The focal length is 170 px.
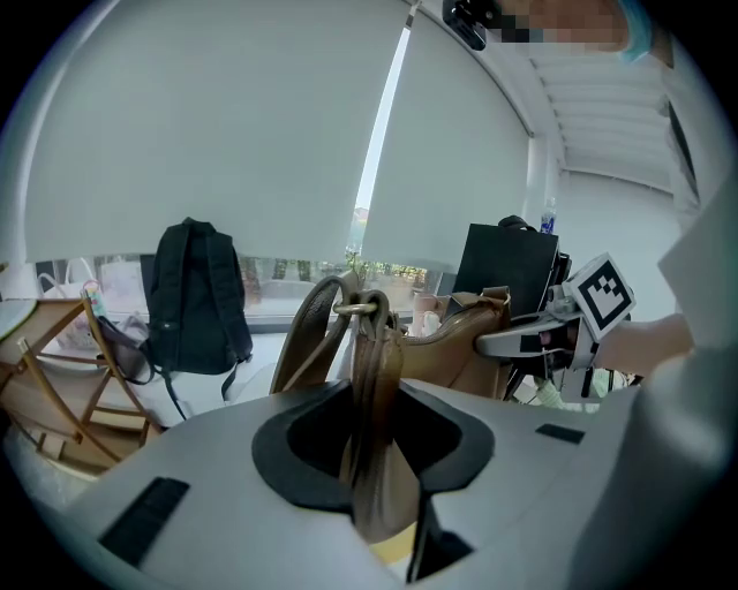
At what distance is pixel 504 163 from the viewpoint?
1015 millimetres

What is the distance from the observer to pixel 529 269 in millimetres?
472

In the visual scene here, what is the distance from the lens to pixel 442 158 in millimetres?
751

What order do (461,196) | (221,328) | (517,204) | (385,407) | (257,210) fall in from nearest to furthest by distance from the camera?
1. (385,407)
2. (221,328)
3. (257,210)
4. (461,196)
5. (517,204)

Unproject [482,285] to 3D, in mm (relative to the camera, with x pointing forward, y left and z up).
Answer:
(629, -454, 32)

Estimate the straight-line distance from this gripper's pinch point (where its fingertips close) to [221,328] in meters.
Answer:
0.59

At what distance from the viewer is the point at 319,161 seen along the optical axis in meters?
0.56

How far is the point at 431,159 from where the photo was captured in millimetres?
728

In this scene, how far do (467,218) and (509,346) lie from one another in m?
1.09

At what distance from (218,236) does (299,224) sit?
29.1cm

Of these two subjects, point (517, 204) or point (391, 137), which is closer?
point (391, 137)

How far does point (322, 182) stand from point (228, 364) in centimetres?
73.7

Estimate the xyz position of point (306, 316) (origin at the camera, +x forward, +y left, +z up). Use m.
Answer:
(0.109, 0.041, -0.015)

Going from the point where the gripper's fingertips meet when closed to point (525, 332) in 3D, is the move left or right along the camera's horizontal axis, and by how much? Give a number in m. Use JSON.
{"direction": "right", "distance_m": 0.161}

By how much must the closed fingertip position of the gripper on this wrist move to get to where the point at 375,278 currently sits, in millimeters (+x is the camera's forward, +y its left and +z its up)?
(1172, -33, 165)

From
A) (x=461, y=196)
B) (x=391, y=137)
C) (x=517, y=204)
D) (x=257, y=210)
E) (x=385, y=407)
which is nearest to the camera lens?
(x=385, y=407)

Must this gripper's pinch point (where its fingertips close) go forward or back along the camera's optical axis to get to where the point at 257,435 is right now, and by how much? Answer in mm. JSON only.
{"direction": "back", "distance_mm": 66}

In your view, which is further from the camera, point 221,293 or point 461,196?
point 461,196

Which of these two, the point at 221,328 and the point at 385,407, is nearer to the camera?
the point at 385,407

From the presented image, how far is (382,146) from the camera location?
24.01 inches

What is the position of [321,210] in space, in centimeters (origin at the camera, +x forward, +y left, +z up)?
(63.8, 19.3, 33.0)

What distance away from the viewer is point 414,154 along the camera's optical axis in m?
0.68

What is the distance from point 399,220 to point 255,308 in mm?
897

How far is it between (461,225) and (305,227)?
914 mm

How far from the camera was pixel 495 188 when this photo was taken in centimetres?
103.6

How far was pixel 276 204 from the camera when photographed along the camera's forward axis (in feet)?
1.81

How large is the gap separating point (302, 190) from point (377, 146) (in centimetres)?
37.5
